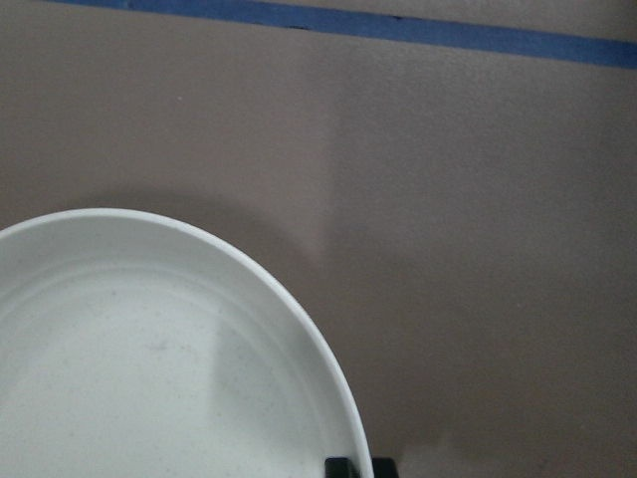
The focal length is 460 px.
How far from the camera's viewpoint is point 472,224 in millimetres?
171

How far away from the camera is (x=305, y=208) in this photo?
0.593ft

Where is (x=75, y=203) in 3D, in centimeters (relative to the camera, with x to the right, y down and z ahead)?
(-10.3, -1.4, 19.5)

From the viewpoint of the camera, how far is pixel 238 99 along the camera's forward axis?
0.19 m

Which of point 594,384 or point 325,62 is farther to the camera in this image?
point 325,62

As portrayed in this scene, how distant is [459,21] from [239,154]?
0.10 meters

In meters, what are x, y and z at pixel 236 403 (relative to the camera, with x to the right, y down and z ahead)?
(-0.031, 0.062, 0.173)

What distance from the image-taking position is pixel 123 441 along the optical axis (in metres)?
0.18

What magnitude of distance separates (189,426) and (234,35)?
0.515 ft

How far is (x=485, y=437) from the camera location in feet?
0.54

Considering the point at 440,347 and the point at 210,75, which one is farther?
the point at 210,75

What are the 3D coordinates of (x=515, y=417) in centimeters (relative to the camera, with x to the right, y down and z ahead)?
(7.0, 6.4, 16.4)

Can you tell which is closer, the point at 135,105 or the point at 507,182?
the point at 507,182

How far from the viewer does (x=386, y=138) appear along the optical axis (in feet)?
0.59

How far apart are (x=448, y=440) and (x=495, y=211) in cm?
8.5

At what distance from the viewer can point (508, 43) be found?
0.17 metres

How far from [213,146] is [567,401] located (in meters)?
0.16

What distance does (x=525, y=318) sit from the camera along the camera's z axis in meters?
0.17

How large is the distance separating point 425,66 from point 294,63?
5.2 cm

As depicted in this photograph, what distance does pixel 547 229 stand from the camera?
16.8cm

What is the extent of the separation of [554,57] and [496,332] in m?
0.10
